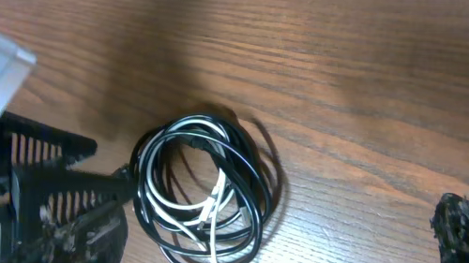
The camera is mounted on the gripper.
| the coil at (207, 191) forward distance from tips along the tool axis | 13.0 centimeters |
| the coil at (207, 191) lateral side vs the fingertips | left |
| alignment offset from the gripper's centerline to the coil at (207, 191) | 5.6 centimeters to the left, 8.5 centimeters down |
